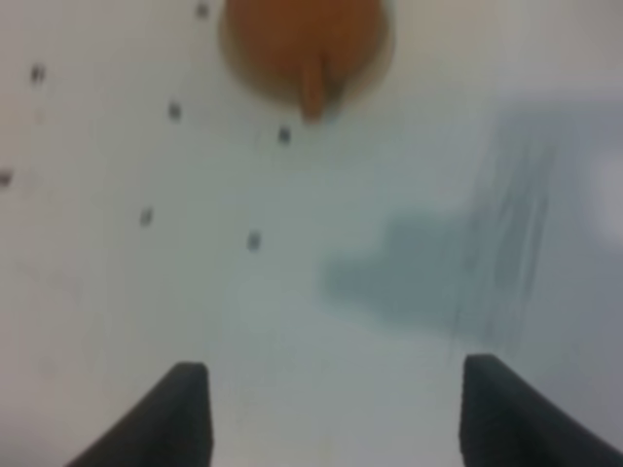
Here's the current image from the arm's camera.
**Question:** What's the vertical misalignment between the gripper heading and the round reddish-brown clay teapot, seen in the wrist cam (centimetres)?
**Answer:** 4 cm up

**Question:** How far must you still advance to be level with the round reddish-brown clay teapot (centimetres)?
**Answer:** 24 cm

